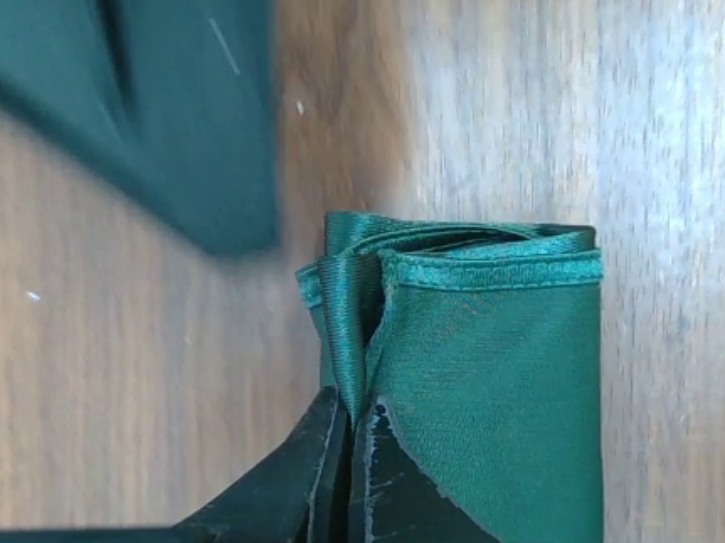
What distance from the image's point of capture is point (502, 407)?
0.16 m

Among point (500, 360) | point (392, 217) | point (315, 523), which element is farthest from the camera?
point (392, 217)

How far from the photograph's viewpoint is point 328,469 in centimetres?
9.7

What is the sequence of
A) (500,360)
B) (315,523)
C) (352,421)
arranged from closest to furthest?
(315,523) → (352,421) → (500,360)

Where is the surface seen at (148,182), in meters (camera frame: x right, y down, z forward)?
(-0.035, -0.015, 0.110)

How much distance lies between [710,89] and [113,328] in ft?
0.57

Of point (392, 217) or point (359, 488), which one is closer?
point (359, 488)

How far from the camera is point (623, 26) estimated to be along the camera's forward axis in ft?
0.55

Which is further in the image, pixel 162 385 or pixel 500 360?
pixel 162 385

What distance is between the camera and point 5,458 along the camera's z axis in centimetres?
19.4

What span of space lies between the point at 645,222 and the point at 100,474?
0.17 metres

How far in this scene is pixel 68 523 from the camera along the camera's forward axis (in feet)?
0.63

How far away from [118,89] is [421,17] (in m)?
0.10

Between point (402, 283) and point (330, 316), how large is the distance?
1.9 cm

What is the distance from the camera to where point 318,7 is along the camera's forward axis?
18.0 centimetres

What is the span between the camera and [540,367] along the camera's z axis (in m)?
0.16

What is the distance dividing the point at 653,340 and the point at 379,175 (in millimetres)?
84

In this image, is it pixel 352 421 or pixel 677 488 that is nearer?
pixel 352 421

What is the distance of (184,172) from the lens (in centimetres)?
11.1

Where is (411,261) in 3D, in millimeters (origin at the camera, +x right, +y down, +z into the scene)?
(11, -2, 150)

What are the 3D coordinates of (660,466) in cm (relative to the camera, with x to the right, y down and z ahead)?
(7.8, 5.1, 16.5)

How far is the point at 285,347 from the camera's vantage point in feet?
0.59

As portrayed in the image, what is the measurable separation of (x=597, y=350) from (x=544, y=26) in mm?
85
